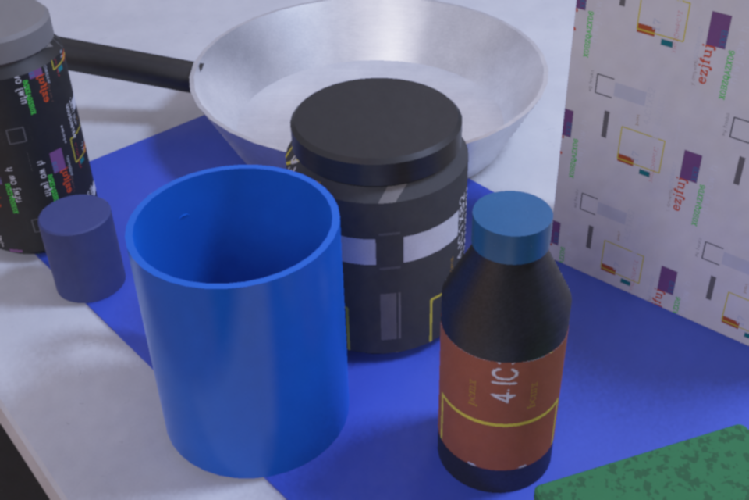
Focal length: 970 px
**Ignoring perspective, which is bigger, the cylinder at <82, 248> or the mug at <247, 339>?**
mug

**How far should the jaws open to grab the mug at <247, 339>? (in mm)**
84

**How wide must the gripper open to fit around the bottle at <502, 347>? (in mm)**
50

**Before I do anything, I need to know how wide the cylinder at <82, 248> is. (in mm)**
36

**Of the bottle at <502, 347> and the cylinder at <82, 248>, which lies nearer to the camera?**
bottle

